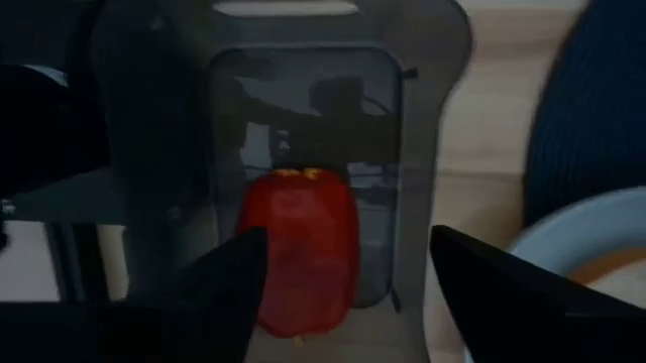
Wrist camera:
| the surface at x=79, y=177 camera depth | 18 cm |
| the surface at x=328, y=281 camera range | 16 cm |
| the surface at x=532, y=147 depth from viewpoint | 20 cm |
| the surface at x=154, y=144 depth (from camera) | 19 cm |
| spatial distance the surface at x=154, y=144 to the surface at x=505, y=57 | 21 cm |
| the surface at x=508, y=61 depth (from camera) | 19 cm |
